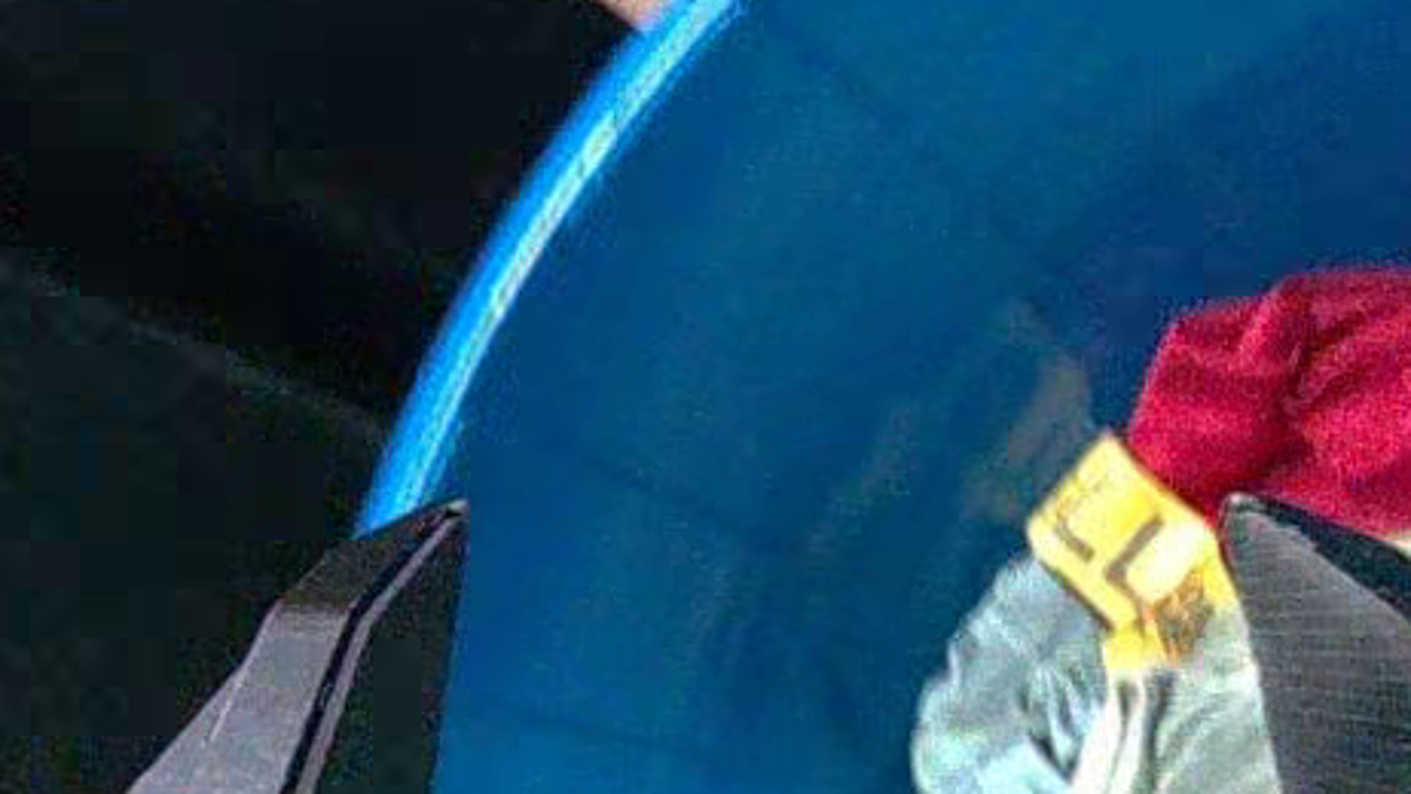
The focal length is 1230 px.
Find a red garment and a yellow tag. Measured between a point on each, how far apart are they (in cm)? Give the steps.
Red garment: at (1397, 401), depth ≈ 23.1 cm
Yellow tag: at (1113, 532), depth ≈ 27.0 cm
Gap across the image ≈ 5.1 cm
Depth gap = 27.0 - 23.1 = 3.9 cm
Total distance = √(gap across the image² + depth gap²) = √(5.1² + 3.9²) = 6.4 cm
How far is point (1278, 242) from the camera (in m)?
0.247
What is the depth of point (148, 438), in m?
0.288
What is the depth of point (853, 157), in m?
0.228
